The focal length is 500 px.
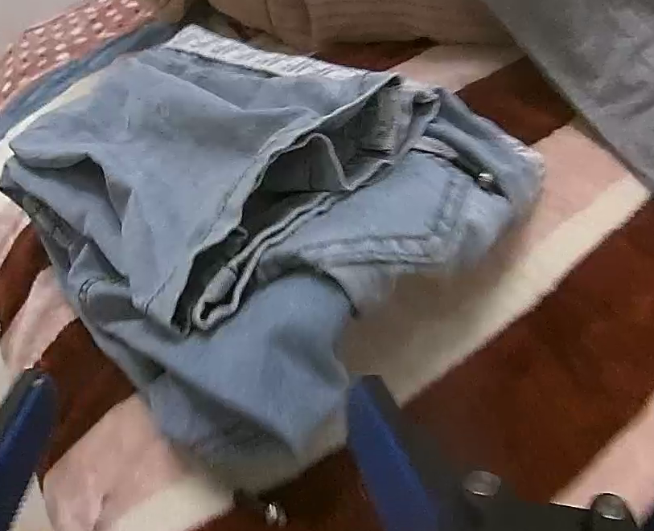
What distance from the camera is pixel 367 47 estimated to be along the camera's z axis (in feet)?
1.279

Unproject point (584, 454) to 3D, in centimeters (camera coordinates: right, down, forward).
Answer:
(10.9, 7.4, 17.2)

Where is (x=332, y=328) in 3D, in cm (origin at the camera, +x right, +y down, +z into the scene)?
(0.2, 1.9, 15.3)

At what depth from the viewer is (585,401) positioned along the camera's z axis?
0.608 feet

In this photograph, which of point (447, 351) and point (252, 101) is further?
point (252, 101)

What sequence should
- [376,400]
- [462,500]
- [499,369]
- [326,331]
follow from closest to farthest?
[462,500] → [376,400] → [326,331] → [499,369]

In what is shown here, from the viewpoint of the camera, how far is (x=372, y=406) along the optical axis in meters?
0.102

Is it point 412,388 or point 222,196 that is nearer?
point 222,196

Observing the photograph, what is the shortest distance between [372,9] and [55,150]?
0.266 m

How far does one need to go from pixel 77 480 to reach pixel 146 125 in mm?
190

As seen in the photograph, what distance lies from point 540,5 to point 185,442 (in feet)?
1.039

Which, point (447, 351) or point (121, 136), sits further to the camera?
point (121, 136)

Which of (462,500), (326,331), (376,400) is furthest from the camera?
(326,331)

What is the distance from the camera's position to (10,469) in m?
0.071

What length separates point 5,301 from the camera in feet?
0.973

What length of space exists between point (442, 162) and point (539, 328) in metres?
0.086

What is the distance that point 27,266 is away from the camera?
0.300 m

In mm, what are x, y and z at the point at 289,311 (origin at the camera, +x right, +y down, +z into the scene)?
(-11, 14, 150)

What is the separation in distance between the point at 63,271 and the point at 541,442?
27.1 centimetres

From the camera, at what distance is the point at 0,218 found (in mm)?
362

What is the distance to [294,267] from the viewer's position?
0.158 metres

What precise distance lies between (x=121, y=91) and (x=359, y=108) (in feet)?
0.556

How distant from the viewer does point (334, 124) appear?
18.4 centimetres
